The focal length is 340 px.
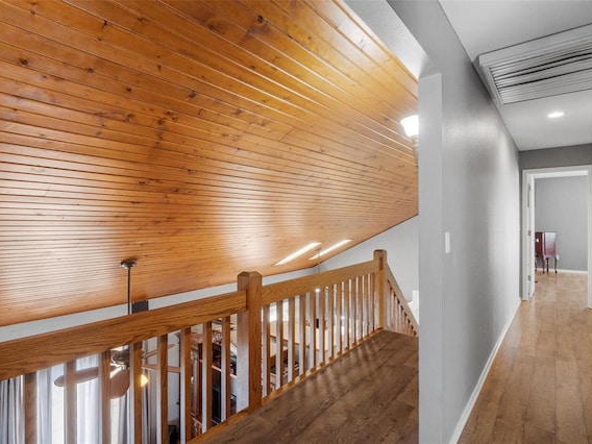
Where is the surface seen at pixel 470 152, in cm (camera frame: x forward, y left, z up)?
(212, -110, 44)

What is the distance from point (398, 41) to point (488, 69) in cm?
132

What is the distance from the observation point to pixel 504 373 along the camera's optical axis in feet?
8.34

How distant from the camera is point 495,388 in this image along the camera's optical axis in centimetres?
233

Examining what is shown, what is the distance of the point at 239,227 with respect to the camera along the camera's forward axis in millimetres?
3820

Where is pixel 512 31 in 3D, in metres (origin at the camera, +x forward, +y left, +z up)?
(1.93, -1.24, 1.09)

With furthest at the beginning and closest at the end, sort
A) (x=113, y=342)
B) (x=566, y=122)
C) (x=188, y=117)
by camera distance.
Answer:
(x=566, y=122)
(x=188, y=117)
(x=113, y=342)

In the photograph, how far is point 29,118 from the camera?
154 cm

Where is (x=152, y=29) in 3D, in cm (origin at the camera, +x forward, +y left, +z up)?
(139, 59, 79)

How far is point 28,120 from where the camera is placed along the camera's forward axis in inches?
60.8

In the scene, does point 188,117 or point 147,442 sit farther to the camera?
point 147,442

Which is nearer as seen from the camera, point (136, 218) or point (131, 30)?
point (131, 30)

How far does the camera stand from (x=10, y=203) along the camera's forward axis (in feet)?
6.63

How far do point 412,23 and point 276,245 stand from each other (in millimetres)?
4064

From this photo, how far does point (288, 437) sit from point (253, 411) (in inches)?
11.1

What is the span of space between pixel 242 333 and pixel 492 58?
2282 mm

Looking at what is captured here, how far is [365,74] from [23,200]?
2.19 meters

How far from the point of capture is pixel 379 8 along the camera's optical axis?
1.14 metres

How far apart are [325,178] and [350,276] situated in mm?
1072

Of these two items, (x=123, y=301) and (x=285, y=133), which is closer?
(x=285, y=133)

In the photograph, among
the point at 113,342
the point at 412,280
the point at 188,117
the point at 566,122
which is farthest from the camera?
the point at 412,280

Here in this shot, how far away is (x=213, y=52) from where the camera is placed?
158cm

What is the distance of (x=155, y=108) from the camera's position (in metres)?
1.77
